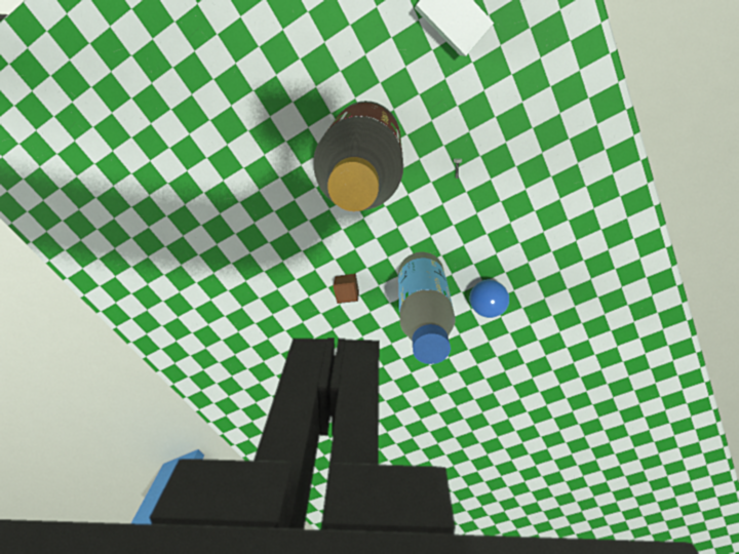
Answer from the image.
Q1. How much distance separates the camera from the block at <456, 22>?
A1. around 32.2 centimeters

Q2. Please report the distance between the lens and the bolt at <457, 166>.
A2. around 39.9 centimeters

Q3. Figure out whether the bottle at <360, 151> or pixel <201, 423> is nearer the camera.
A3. the bottle at <360, 151>

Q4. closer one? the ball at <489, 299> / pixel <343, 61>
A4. pixel <343, 61>

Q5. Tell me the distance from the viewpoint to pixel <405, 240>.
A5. around 44.2 centimeters

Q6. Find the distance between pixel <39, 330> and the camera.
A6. around 155.0 centimeters

